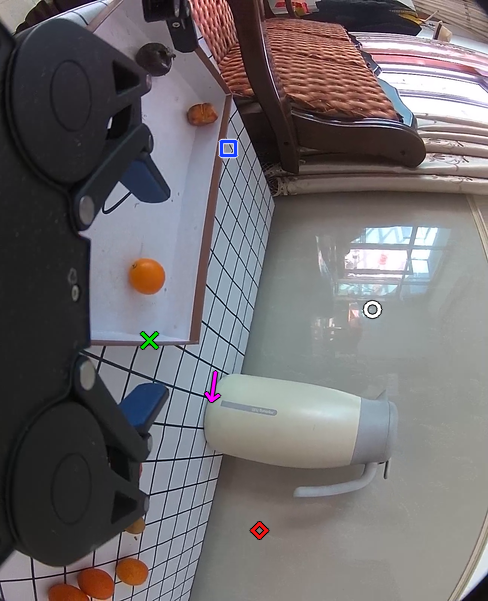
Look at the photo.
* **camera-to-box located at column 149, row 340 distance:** 21 cm
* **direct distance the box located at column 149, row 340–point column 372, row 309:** 45 cm
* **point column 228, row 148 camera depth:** 42 cm
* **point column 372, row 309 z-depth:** 51 cm
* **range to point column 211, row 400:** 38 cm
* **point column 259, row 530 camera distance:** 37 cm
